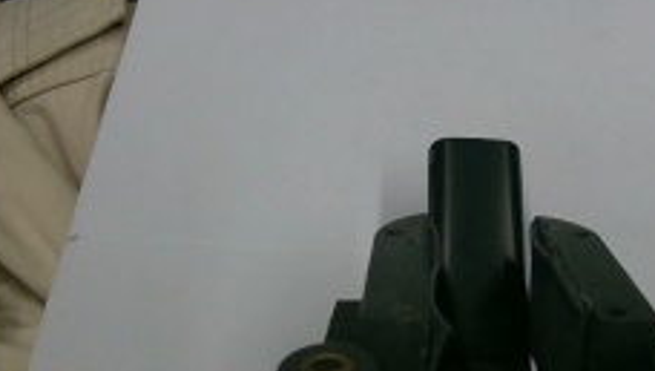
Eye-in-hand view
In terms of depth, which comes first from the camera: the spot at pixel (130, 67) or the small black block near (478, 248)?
small black block near (478, 248)

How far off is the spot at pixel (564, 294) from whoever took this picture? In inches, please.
2.9

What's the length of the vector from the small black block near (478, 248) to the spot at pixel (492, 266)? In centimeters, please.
0.3

